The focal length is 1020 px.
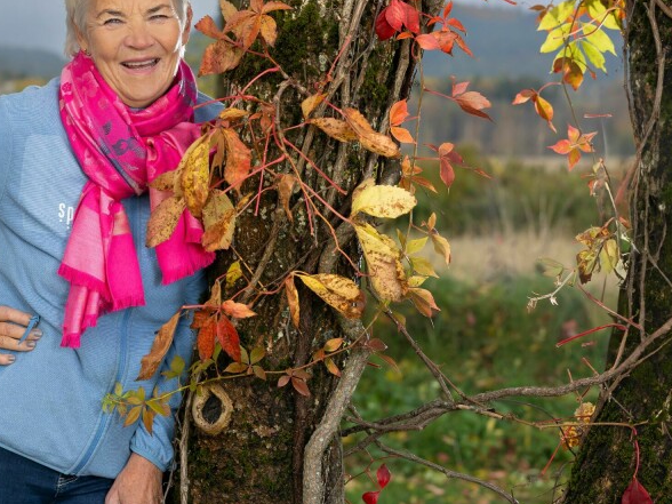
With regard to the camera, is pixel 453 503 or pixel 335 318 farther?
pixel 453 503

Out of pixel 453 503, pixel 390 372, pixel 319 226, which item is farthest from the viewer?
pixel 390 372

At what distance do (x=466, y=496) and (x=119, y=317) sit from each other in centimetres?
435

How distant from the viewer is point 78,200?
2.13 meters

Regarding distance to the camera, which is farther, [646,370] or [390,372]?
[390,372]

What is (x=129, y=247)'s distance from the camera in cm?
209

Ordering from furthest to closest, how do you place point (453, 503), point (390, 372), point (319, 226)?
point (390, 372), point (453, 503), point (319, 226)

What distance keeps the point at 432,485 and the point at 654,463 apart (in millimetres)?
4077

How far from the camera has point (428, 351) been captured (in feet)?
24.3

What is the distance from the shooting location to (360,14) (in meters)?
1.99

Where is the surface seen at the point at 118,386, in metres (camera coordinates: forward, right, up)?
(2.05, -0.44, -0.27)

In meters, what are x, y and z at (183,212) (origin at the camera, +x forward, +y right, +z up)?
(2.00, -0.30, 0.08)

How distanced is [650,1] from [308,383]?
3.58ft

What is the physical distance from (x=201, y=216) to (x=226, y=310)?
7.4 inches

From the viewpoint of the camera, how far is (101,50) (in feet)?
6.84

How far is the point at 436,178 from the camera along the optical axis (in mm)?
11359

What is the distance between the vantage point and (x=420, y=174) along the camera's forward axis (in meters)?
2.30

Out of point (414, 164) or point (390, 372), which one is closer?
point (414, 164)

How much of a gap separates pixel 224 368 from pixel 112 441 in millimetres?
290

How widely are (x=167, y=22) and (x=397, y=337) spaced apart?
5.72 m

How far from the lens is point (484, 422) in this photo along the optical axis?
6603 millimetres

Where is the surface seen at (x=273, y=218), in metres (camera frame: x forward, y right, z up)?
(2.03, -0.12, 0.07)

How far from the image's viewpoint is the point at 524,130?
45.5 feet
